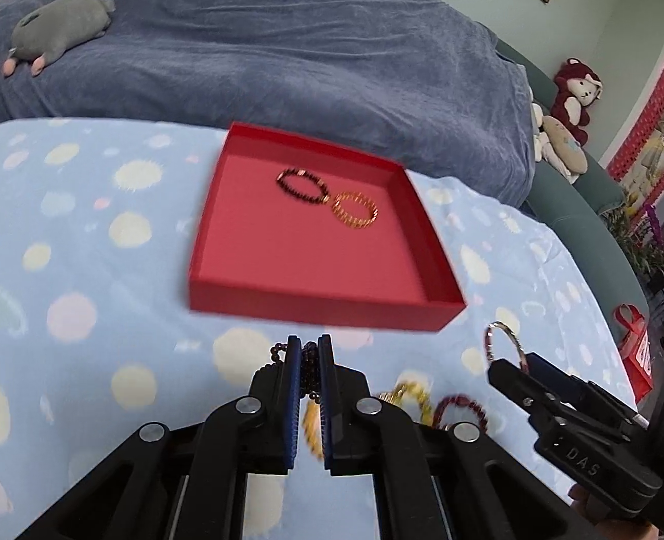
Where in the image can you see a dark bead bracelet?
[303, 185]

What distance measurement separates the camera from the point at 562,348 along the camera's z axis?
1.236 ft

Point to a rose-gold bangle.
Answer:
(502, 344)

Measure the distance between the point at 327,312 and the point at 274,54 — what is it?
39.26 inches

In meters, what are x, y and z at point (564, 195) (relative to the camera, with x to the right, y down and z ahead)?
(1.081, -0.330, 1.132)

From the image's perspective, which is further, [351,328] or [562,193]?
[562,193]

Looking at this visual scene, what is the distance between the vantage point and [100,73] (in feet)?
1.825

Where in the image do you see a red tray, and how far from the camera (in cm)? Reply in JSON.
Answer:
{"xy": [267, 298], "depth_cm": 22.6}

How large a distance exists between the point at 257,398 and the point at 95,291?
0.219 metres

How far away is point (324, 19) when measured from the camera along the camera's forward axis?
918 millimetres

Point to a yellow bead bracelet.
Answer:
(410, 393)

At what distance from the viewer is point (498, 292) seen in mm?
396

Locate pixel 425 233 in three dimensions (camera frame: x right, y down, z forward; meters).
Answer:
(0.109, -0.041, 0.354)

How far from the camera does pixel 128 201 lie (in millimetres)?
275

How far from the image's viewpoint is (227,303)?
0.741 ft

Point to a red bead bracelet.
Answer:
[462, 408]

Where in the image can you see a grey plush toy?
(62,26)

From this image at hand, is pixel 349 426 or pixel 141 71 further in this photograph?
pixel 141 71

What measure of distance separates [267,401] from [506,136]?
57.07 inches

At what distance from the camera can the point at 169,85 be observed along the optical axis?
2.103ft

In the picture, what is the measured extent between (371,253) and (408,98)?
922 millimetres

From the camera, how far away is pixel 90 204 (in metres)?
0.254

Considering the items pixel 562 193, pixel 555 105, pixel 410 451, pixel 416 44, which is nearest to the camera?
pixel 410 451
